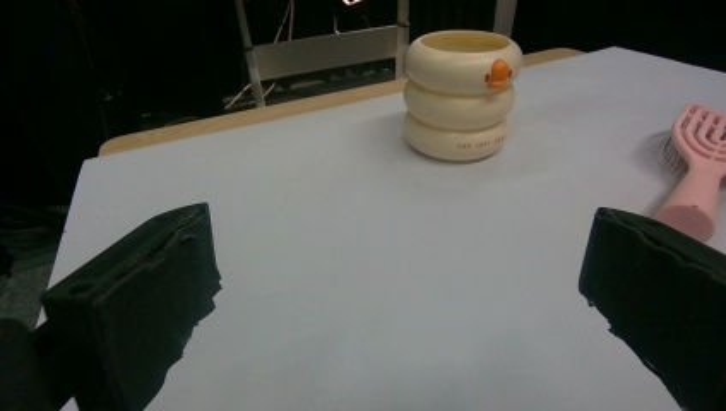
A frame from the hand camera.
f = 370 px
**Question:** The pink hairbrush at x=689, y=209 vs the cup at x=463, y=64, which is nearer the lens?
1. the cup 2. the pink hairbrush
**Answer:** 2

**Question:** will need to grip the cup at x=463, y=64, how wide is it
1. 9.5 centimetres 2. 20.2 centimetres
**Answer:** 1

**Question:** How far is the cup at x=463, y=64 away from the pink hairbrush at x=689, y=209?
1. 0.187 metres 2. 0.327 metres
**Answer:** 1

